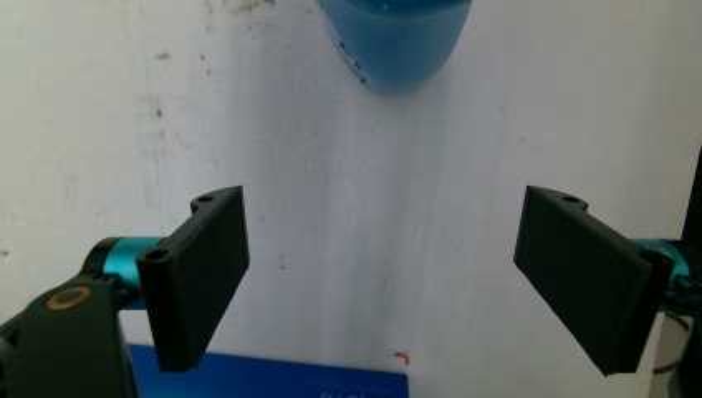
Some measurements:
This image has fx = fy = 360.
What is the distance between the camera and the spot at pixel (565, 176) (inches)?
7.6 in
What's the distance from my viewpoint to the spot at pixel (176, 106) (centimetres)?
20.7 cm
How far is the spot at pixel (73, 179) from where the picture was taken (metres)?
0.222 m
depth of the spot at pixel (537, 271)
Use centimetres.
9.6 cm
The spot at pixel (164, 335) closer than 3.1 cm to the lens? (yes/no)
no
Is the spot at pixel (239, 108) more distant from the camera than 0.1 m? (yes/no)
yes
